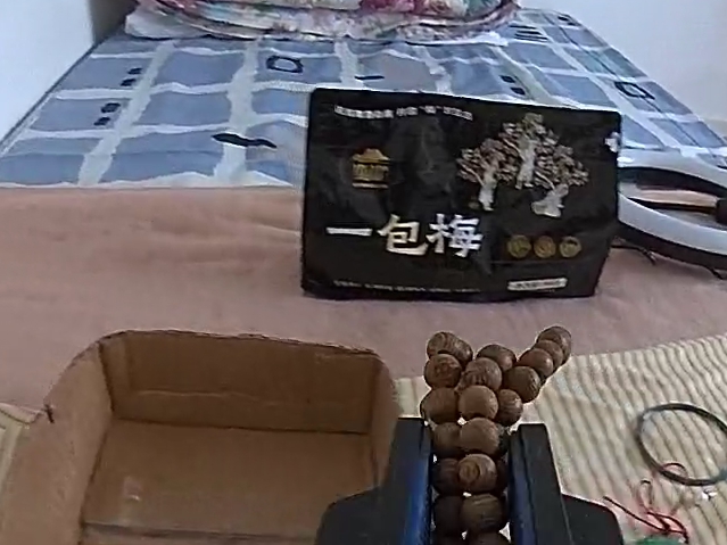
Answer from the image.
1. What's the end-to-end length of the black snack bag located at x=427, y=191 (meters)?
My estimate is 0.233 meters.
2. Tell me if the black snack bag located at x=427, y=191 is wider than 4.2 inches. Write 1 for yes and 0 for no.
1
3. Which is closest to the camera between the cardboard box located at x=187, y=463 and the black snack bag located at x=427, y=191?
The cardboard box, it seems.
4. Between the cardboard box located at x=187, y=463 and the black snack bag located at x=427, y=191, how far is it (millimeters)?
Roughly 252 millimeters.
